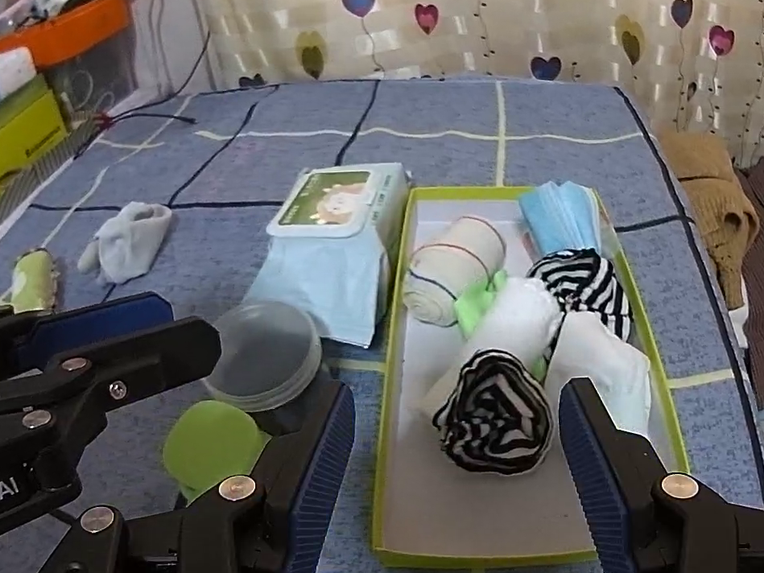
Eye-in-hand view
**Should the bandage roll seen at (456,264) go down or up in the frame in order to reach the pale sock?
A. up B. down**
B. down

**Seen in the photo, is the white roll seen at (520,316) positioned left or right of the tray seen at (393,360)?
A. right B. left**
A. right

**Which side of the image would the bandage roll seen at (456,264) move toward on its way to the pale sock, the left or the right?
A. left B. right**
B. right

